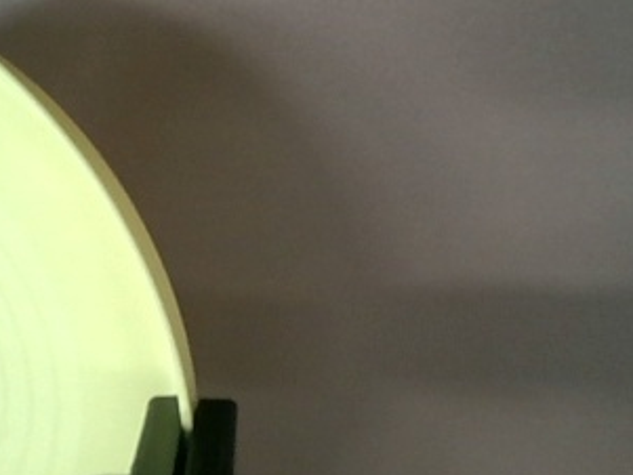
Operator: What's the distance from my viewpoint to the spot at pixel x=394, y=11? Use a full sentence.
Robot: The spot at pixel x=394, y=11 has a depth from the camera of 20.8 centimetres.
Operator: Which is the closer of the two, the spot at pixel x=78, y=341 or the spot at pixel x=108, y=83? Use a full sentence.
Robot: For the spot at pixel x=78, y=341 versus the spot at pixel x=108, y=83, closer to the camera is the spot at pixel x=78, y=341.
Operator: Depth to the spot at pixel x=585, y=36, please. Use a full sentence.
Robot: In this image, the depth of the spot at pixel x=585, y=36 is roughly 20.3 centimetres.
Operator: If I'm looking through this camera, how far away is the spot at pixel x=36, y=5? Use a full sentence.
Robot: The spot at pixel x=36, y=5 lies at roughly 22.2 centimetres from the camera.
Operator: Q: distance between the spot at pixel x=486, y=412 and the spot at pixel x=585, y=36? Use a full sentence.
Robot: A straight line from the spot at pixel x=486, y=412 to the spot at pixel x=585, y=36 would be 10.8 centimetres long.
